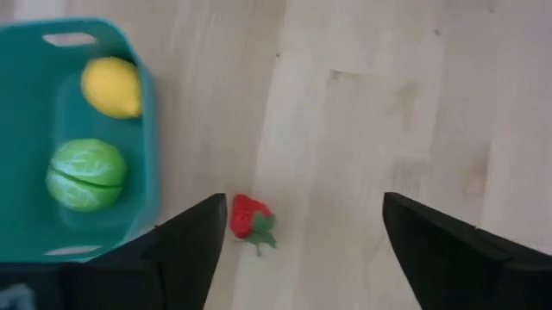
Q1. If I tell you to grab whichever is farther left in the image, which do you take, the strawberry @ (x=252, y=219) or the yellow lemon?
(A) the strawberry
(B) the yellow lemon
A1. (B) the yellow lemon

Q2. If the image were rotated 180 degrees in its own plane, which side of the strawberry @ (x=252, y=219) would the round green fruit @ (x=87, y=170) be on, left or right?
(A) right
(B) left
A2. (A) right

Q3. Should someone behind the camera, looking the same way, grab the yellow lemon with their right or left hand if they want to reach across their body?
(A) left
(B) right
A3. (B) right

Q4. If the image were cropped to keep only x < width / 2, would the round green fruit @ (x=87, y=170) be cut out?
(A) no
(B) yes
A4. (A) no

